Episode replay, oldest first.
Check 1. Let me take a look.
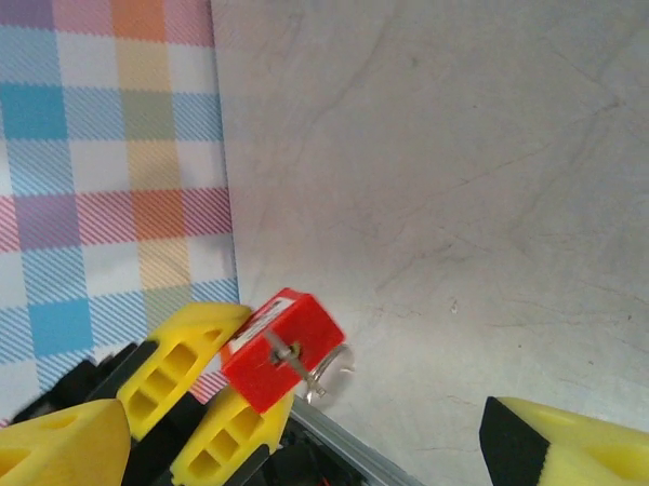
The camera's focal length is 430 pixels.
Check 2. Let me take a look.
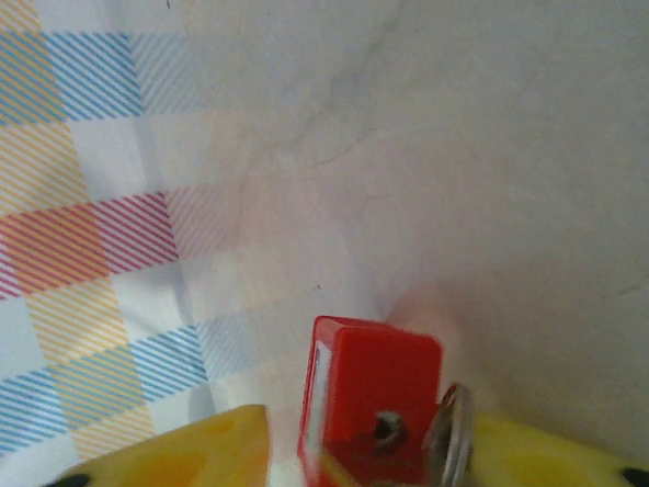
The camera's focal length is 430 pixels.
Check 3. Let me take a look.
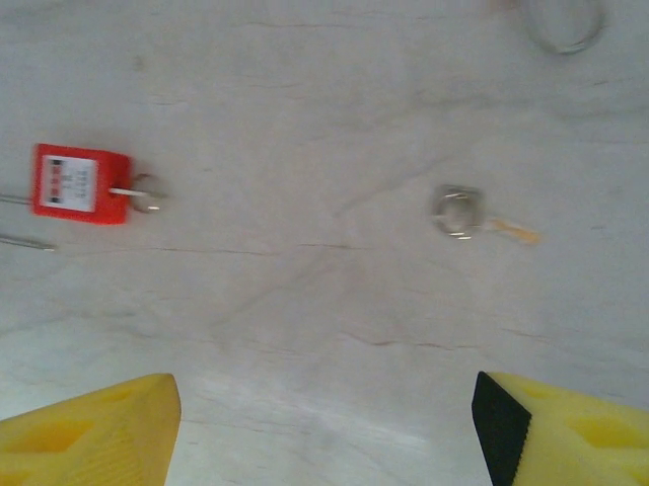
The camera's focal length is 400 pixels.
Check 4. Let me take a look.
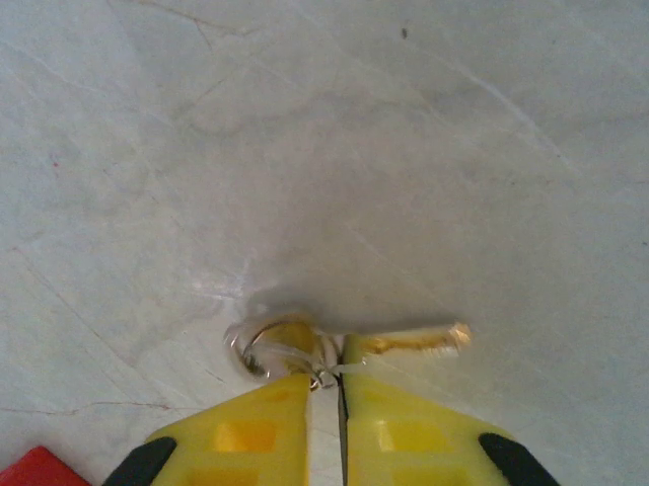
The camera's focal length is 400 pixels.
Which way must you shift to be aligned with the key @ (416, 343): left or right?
right
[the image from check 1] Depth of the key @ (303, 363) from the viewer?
5.3 inches
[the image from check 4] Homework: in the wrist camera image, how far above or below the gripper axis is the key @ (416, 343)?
up: 0.6 inches
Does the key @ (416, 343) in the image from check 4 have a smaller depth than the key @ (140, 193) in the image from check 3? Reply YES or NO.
YES
